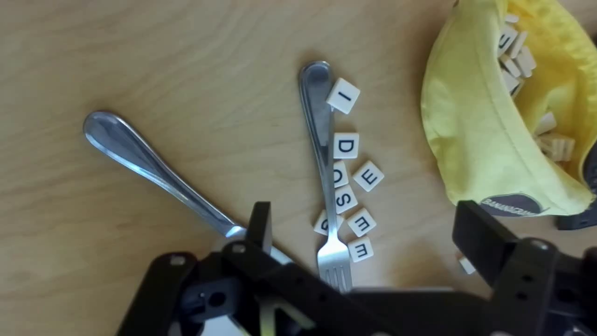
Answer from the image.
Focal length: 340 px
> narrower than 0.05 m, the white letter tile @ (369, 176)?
yes
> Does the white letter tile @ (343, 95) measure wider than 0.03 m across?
no
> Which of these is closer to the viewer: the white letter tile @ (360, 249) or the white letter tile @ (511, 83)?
the white letter tile @ (511, 83)
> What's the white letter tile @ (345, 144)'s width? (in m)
0.018 m
